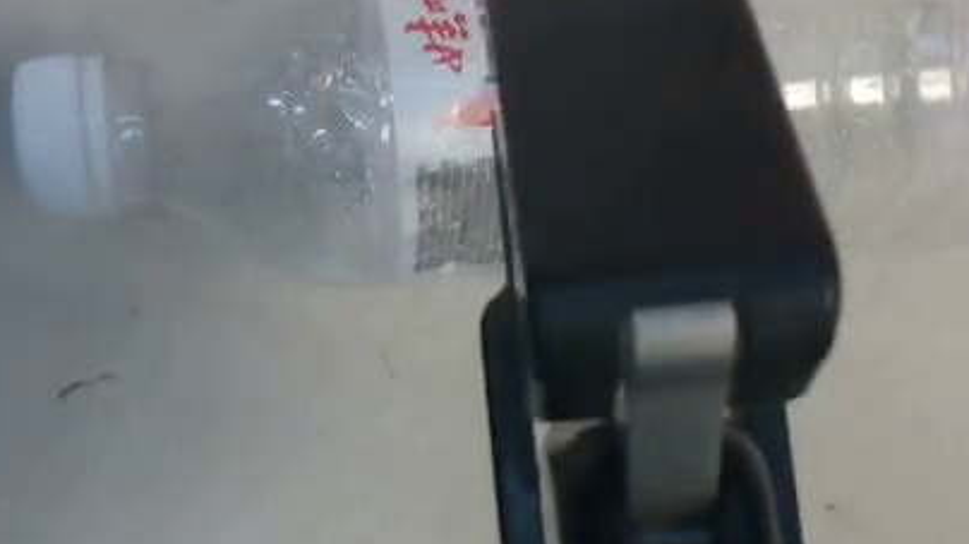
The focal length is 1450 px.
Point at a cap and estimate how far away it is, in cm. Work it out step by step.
Pixel: (61, 113)
Edge pixels: (51, 55), (79, 213)
Apparent size = √((79 − 51)² + (213 − 55)²) = 160 px
Physical size ≈ 3.1 cm
Distance = focal length × physical size ÷ apparent size = 1450 × 3.1 ÷ 160 = 28.1 cm
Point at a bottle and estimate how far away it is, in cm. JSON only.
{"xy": [960, 75], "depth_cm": 28.3}
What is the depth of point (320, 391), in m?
0.383
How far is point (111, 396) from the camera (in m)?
0.374
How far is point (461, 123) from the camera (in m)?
0.273
